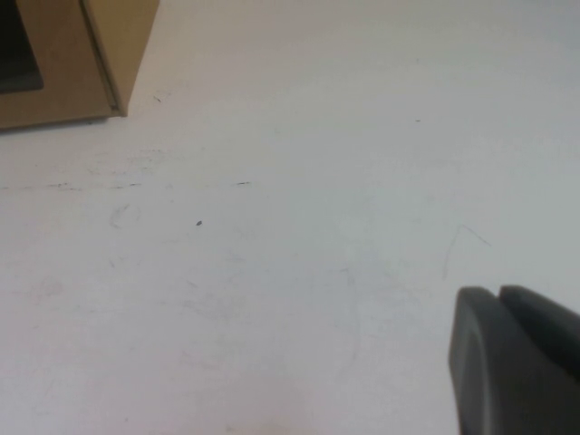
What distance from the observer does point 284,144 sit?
0.407 meters

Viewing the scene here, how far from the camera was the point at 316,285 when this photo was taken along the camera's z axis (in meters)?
0.296

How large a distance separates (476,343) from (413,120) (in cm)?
34.7

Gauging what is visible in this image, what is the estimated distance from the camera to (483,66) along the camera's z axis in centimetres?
46.4

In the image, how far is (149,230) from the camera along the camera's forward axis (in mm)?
348

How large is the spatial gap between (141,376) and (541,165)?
27.4 centimetres

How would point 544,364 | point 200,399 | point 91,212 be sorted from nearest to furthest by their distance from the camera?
1. point 544,364
2. point 200,399
3. point 91,212

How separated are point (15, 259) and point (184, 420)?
168 millimetres

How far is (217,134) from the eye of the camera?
16.90 inches

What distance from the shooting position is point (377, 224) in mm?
328

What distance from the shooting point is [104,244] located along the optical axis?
342 millimetres

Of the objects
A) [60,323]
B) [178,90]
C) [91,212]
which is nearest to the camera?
[60,323]

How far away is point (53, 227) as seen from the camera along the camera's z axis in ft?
1.185

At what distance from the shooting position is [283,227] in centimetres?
33.6

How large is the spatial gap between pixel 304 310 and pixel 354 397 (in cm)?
5.6

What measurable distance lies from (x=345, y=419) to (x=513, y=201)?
17.5 centimetres

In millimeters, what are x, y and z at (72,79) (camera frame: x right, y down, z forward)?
(-166, -115, 438)

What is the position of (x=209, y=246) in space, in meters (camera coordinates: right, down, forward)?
(-0.044, 0.014, 0.330)

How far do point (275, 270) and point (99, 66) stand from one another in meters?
0.239

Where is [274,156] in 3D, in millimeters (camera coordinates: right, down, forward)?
(-6, -49, 397)

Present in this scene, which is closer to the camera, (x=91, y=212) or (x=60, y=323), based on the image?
(x=60, y=323)

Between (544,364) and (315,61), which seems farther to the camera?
(315,61)

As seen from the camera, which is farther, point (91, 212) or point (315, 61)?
point (315, 61)
